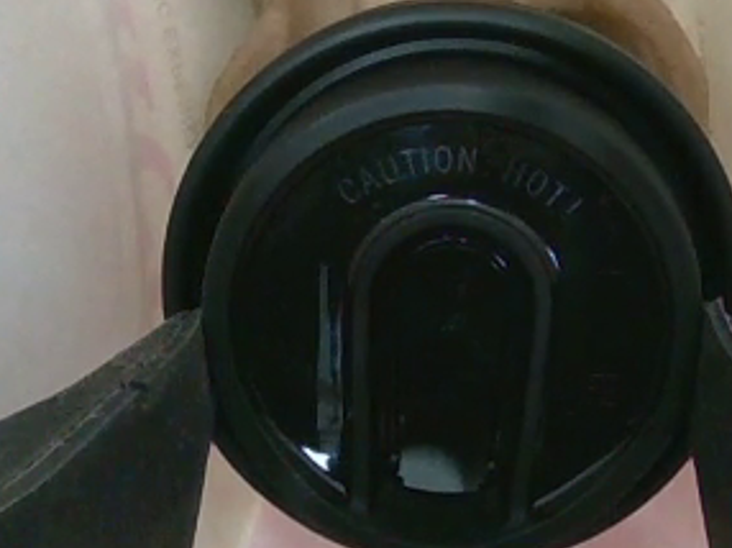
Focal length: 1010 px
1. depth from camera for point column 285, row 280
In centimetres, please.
14.3cm
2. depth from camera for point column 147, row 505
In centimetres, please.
11.8cm
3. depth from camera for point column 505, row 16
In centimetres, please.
13.6cm
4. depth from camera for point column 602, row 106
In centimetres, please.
13.7cm
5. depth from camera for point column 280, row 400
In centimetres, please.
14.9cm
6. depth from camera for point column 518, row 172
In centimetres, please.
13.4cm
